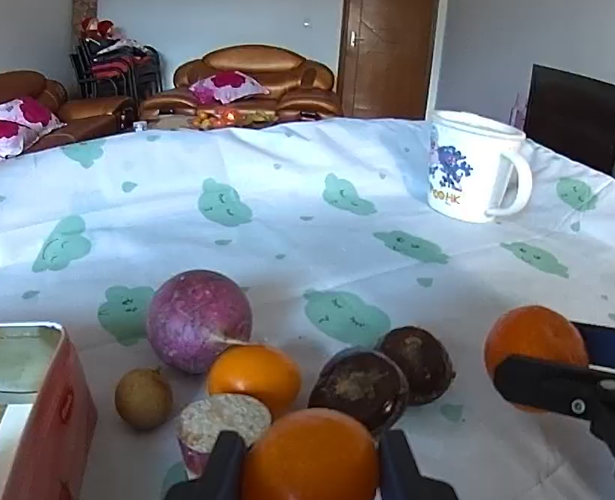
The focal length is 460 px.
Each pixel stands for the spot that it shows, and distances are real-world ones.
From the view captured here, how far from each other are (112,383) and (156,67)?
429.4cm

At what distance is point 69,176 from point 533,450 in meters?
0.40

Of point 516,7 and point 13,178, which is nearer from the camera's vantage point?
point 13,178

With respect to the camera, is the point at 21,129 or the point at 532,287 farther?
the point at 21,129

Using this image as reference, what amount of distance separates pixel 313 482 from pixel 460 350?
0.573 ft

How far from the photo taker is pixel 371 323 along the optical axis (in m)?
0.27

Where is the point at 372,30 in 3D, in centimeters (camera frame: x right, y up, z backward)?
(59.0, 209.8, -394.4)

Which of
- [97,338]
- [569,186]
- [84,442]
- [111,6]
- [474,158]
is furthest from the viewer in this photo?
[111,6]

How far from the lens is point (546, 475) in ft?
0.55

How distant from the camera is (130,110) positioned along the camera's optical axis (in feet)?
10.97

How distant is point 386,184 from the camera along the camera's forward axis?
18.95 inches

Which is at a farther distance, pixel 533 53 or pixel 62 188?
pixel 533 53

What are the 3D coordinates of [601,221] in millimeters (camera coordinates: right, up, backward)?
(309, 43, -414)

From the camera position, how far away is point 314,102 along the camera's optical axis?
11.032ft

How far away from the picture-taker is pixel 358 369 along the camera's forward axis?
183 mm

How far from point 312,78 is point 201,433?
3.86 metres

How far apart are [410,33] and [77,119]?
9.851ft

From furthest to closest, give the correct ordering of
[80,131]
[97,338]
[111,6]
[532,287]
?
1. [111,6]
2. [80,131]
3. [532,287]
4. [97,338]

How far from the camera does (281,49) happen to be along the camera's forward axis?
3737 millimetres

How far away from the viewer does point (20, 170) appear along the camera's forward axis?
1.164ft

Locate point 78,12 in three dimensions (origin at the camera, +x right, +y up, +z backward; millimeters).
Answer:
(-2204, 2444, -3670)

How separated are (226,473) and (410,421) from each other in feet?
0.42

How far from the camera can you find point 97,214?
36.3cm
